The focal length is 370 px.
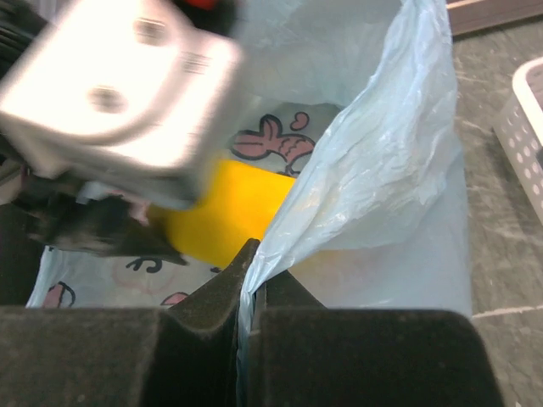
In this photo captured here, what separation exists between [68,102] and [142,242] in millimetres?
115

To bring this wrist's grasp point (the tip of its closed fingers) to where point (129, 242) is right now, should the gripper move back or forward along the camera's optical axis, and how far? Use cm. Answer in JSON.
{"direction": "forward", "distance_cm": 2.4}

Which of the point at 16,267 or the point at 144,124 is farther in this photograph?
the point at 16,267

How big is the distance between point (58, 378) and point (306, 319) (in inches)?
0.83

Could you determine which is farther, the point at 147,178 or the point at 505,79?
the point at 505,79

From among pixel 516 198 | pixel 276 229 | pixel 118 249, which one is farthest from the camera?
pixel 516 198

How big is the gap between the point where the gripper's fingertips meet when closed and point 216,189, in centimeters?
5.2

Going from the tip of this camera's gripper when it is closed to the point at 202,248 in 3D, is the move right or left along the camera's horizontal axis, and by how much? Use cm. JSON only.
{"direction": "left", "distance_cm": 3.1}

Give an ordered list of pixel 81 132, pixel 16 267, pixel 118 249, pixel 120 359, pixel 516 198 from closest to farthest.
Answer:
pixel 120 359 → pixel 81 132 → pixel 118 249 → pixel 516 198 → pixel 16 267

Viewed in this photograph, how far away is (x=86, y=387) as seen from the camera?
2.9 cm

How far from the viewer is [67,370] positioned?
3.0 cm

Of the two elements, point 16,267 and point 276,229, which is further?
point 16,267

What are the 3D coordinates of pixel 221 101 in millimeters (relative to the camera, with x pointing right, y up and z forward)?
(-12, 24, 87)

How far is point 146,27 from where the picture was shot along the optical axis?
3.14 inches

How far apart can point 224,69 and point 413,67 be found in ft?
0.244

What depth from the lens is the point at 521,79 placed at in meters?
0.263

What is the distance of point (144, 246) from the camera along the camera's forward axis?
0.606ft

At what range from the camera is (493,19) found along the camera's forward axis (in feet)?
1.201

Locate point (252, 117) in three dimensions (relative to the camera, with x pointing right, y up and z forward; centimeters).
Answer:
(-2.1, 9.3, 39.9)

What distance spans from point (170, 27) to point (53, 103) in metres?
0.030

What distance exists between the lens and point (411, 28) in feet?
0.430

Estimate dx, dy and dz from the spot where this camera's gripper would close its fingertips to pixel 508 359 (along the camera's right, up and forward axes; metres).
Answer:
(0.195, -0.107, 0.143)

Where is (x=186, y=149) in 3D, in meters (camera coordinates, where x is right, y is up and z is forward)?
(-0.019, 0.012, 0.081)

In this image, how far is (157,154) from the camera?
8.0 centimetres

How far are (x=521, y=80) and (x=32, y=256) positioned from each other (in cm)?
49.2

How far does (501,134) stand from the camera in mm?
324

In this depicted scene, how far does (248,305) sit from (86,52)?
0.066m
